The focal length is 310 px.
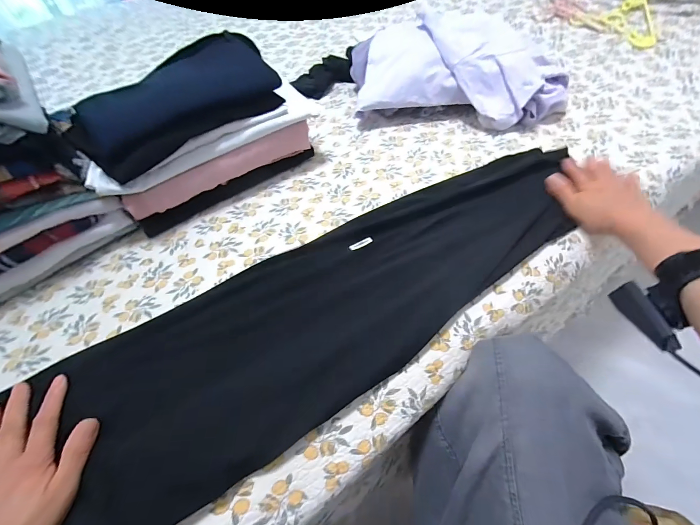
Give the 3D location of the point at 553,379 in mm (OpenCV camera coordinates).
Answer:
(185, 107, 282)

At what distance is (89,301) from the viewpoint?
15.94 inches

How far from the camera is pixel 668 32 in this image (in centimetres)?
70.8

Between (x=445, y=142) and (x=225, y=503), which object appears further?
(x=445, y=142)

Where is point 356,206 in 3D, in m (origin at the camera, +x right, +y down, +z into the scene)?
(0.010, -0.087, 0.480)

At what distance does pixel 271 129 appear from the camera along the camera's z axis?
1.578ft

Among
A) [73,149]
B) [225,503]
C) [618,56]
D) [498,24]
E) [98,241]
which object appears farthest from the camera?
[498,24]

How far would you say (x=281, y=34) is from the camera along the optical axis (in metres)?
0.90

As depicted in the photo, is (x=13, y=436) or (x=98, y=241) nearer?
(x=13, y=436)

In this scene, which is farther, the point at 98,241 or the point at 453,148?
the point at 453,148

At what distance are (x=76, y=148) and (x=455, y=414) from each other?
23.12 inches

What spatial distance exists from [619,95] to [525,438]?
2.211 ft

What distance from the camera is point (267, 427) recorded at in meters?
0.29

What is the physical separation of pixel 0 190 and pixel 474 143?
0.67 meters

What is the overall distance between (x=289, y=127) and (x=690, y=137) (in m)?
0.66

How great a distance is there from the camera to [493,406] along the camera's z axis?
290mm

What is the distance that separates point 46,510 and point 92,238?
328mm

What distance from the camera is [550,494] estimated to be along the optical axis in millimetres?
266

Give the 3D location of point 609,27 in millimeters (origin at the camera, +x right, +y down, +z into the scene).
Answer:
(628, -570, 751)

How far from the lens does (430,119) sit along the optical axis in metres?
0.60

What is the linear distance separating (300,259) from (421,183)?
0.790 feet

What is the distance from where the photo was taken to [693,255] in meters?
0.28

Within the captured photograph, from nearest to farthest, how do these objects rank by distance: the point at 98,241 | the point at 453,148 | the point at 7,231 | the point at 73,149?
the point at 7,231 → the point at 73,149 → the point at 98,241 → the point at 453,148
